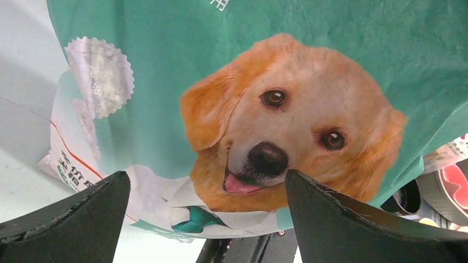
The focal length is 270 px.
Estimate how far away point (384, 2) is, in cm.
10.1
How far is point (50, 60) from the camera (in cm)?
36.5
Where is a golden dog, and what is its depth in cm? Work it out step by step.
Position in the image: (291, 111)
Edge pixels: (186, 131), (397, 110)
Apparent size = sqrt((397 - 186)**2 + (131 - 110)**2) = 212 px
Physical size ~ 10.0 cm
Depth = focal length * physical size / apparent size = 270 * 10.0 / 212 = 12.7 cm
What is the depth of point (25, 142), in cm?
31.8
